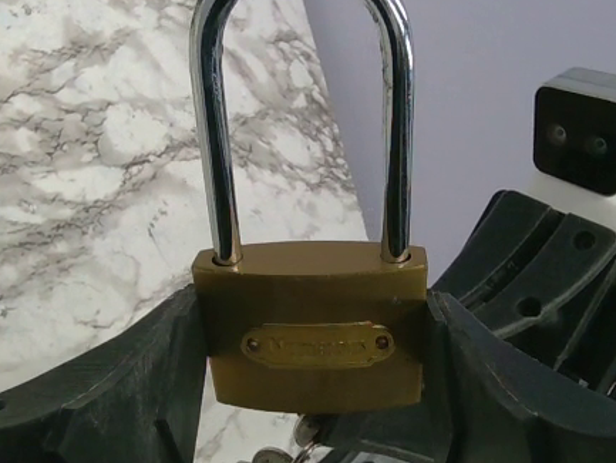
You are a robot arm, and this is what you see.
<question>Need depth of the spot at [43, 227] from the camera.</question>
<answer>367 mm</answer>
<question>Tell me how much more distant the spot at [417, 221] is than the spot at [380, 389].</question>
<answer>639 mm</answer>
<question>How far does the camera sit from the spot at [464, 195]?</question>
<answer>746 mm</answer>
<question>Is the spot at [22, 428] less than 90 mm from the camera? Reply YES or NO.</question>
<answer>YES</answer>
<question>please estimate depth for the spot at [500, 221]</question>
<answer>212 mm</answer>
